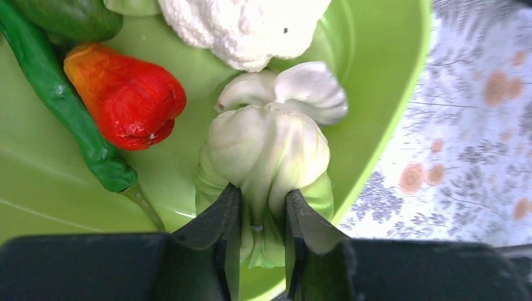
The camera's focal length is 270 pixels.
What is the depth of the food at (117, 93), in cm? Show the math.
Actual span: about 5.1 cm
Endpoints: (89, 111), (162, 67)
Span in the image = sqrt((162 - 89)^2 + (111 - 67)^2) = 85 px
Depth = focal length * actual span / span in the image = 270 * 5.1 / 85 = 16.2 cm
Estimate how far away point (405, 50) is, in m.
0.206
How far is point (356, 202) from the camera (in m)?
0.304
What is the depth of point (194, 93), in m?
0.215
